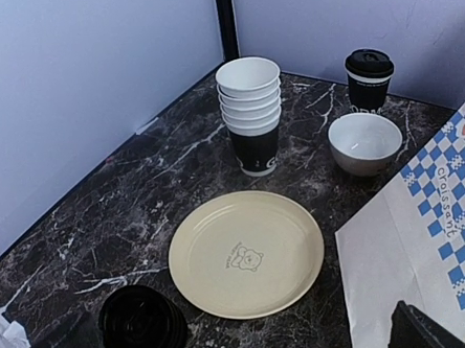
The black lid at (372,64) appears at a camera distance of 58 cm.
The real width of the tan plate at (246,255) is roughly 20 cm.
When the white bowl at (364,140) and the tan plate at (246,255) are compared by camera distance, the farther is the white bowl.
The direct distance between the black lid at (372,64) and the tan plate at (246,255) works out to 38 cm.
